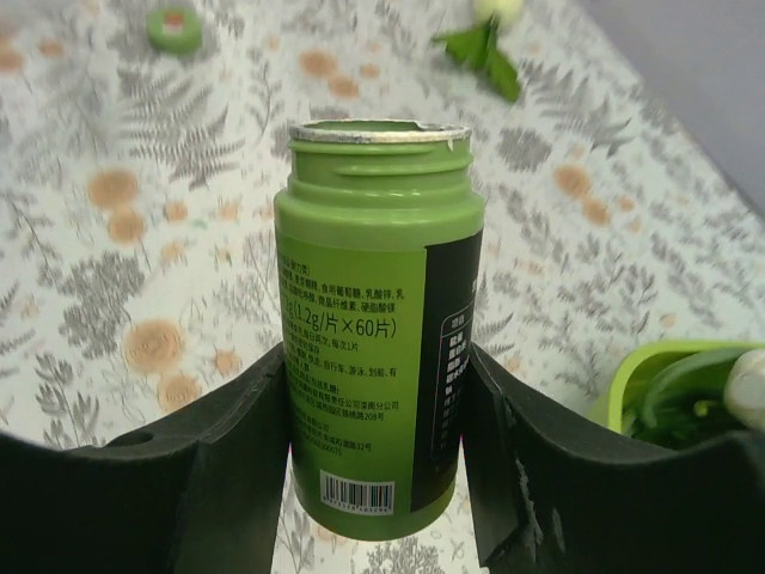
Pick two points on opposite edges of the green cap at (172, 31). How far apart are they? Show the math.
Physical size ≈ 5.1 cm
Opposite edges: (147, 31), (201, 31)
Size in pixels = 201 − 147 = 54 px
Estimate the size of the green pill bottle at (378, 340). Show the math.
Physical size ≈ 10.5 cm
Opposite edges: (378, 121), (378, 539)
Size in pixels = 539 − 121 = 418 px
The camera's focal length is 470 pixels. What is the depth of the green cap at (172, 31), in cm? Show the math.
Distance from the camera = focal length × physical size / size in pixels = 470 × 5.1 / 54 = 44.4 cm
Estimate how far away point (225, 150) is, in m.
0.42
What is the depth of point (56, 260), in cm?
35.6
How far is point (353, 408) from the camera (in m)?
0.11
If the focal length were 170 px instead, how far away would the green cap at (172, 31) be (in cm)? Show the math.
Distance from the camera = focal length × physical size / size in pixels = 170 × 5.1 / 54 = 16.1 cm
